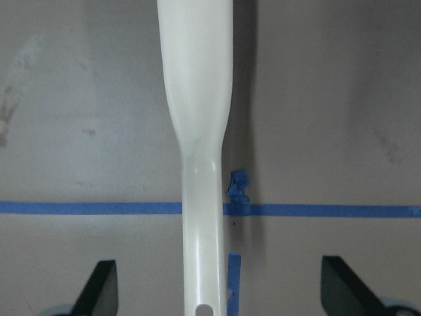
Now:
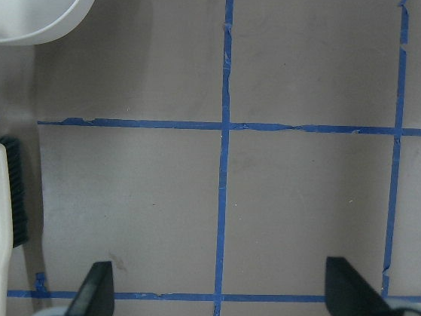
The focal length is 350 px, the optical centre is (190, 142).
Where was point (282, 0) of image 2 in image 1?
out of view
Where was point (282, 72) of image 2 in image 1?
out of view
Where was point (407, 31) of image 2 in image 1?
out of view
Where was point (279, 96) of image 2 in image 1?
out of view
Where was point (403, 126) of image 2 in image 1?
out of view
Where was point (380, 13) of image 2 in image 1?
out of view
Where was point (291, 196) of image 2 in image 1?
out of view
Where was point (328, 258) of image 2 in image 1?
on the gripper
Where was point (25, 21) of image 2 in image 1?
out of view
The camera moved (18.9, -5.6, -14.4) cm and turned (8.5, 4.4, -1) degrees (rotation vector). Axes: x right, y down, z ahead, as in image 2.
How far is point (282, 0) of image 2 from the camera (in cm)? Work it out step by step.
In image 1: out of view, so can't triangulate
Depth by eye ≈ 44.7 cm
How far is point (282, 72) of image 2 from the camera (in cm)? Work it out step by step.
In image 1: out of view, so can't triangulate
Depth by eye ≈ 45.7 cm
